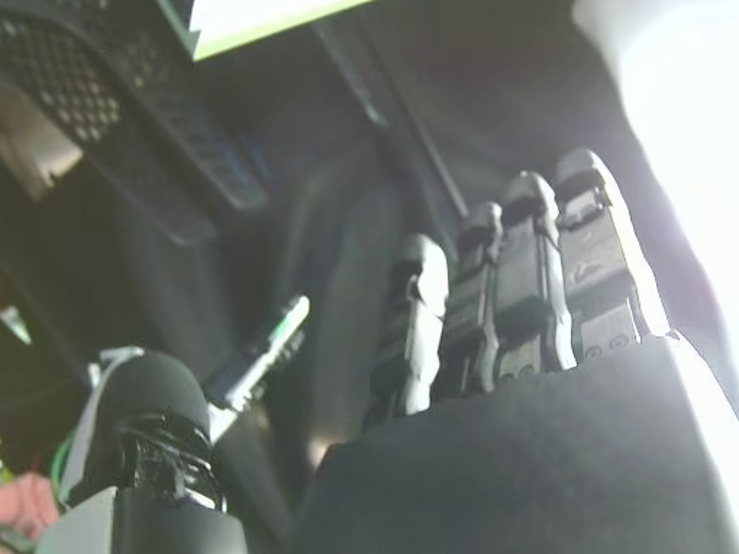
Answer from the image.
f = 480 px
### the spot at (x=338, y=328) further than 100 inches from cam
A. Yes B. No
B

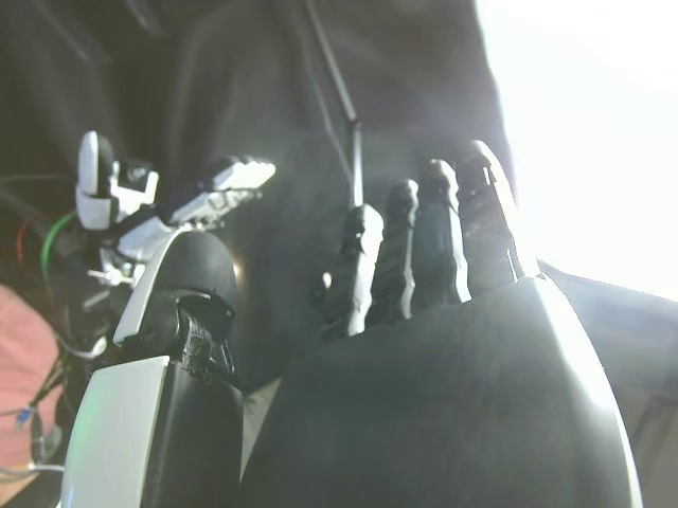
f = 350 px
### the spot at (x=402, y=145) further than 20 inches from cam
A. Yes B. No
A

